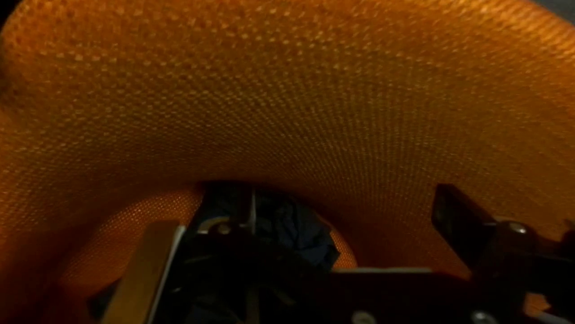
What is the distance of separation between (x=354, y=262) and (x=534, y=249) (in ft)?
1.409

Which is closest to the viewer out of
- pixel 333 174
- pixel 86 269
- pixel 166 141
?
pixel 166 141

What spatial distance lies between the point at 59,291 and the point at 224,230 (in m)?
0.442

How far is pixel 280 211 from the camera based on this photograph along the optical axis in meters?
0.435

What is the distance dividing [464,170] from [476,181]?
0.013 metres

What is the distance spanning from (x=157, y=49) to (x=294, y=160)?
0.542 ft

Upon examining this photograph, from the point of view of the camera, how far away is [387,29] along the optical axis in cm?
14.7

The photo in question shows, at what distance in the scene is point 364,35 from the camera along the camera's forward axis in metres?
0.149

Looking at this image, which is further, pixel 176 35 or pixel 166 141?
pixel 166 141

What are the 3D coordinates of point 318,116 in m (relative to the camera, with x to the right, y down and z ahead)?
(0.019, -0.030, 0.212)

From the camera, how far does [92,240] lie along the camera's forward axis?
1.424 feet

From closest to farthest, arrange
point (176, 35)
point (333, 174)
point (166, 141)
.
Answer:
point (176, 35), point (166, 141), point (333, 174)

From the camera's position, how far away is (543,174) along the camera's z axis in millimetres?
213

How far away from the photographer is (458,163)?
0.237 m

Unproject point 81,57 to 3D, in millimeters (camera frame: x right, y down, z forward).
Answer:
(-90, -46, 144)

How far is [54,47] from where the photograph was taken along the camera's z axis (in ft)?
0.456

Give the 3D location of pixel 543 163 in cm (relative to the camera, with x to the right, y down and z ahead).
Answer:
(16.0, 0.0, 20.7)

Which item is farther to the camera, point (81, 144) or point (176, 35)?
point (81, 144)

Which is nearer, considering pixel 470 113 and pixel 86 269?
pixel 470 113

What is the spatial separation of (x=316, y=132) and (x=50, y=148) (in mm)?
164

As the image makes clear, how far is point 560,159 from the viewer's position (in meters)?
0.200

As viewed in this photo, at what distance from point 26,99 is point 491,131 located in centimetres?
25.3

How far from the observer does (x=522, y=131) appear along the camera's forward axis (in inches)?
7.68
